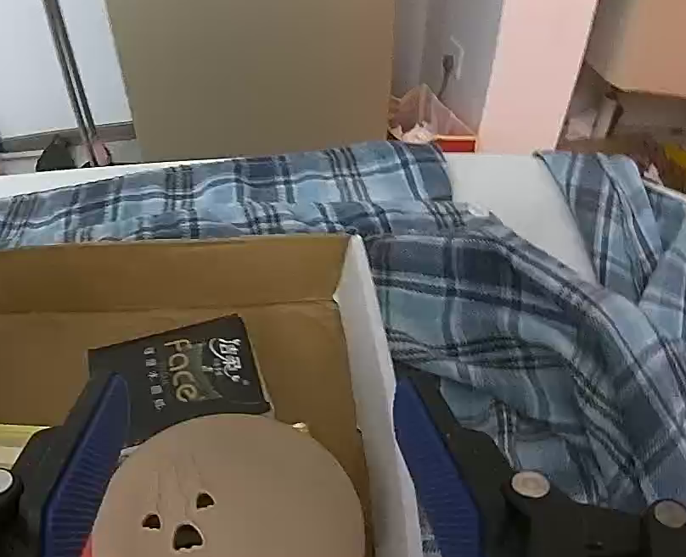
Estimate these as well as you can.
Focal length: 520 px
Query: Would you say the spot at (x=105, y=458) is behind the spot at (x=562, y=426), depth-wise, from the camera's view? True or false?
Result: False.
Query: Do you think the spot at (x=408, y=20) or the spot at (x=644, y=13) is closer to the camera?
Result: The spot at (x=644, y=13).
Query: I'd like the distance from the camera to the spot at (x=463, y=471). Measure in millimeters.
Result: 84 millimeters.
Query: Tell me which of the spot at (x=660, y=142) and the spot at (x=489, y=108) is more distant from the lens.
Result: The spot at (x=660, y=142).
